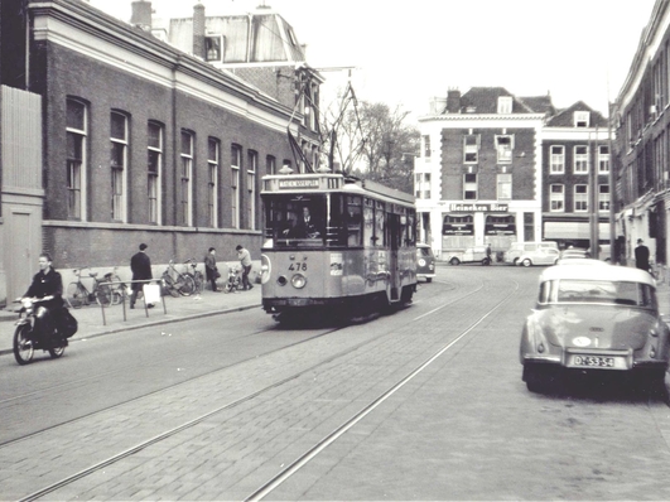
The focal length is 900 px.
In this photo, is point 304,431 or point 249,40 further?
point 249,40

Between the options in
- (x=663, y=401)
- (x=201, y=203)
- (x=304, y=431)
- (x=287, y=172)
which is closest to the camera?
(x=304, y=431)

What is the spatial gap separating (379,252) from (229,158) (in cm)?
1697

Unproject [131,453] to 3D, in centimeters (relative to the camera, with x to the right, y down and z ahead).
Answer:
(-162, 162, 725)

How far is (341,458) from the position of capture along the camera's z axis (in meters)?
7.12

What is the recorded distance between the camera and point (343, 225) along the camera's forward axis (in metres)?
18.7

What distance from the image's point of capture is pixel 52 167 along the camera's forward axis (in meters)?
23.4

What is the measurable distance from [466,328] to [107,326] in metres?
7.60

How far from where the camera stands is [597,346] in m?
9.99

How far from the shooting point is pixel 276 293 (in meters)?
18.8

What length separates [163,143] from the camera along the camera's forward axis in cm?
3076

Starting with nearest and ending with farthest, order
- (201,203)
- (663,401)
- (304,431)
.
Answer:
(304,431)
(663,401)
(201,203)

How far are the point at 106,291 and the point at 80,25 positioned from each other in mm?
7346

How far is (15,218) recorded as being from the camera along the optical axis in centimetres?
2196

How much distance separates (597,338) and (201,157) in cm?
2568

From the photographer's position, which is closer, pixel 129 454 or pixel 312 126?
pixel 129 454

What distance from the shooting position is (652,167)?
39803 mm

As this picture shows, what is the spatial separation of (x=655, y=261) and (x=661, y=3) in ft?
36.5

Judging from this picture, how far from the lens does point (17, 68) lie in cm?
2363

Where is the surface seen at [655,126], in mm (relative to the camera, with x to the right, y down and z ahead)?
(13604, -5276, 38094)

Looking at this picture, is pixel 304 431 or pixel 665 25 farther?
pixel 665 25

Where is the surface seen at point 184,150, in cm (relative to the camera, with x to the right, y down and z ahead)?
(-546, -365, 3298)

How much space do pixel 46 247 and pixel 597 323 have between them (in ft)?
54.8
